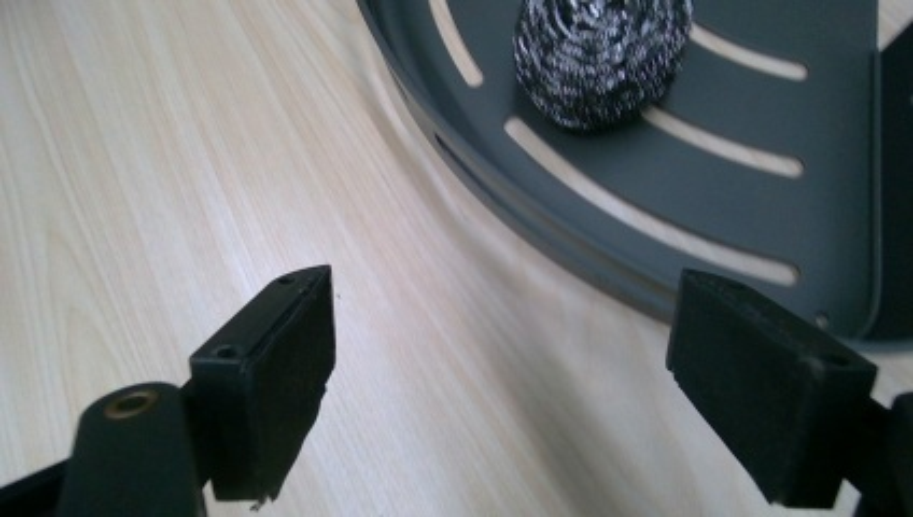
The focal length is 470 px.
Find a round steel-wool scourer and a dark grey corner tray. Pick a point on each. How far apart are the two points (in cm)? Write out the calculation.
Round steel-wool scourer: pixel (597, 48), depth ~ 14.8 cm
Dark grey corner tray: pixel (823, 220), depth ~ 16.0 cm
Offset across the image ~ 9.8 cm
Depth offset = 16.0 - 14.8 = 1.2 cm
Distance = sqrt(offset across the image**2 + depth offset**2) = sqrt(9.8**2 + 1.2**2) = 9.9 cm
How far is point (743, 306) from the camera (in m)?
0.078
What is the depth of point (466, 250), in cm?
17.8
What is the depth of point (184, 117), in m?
0.215
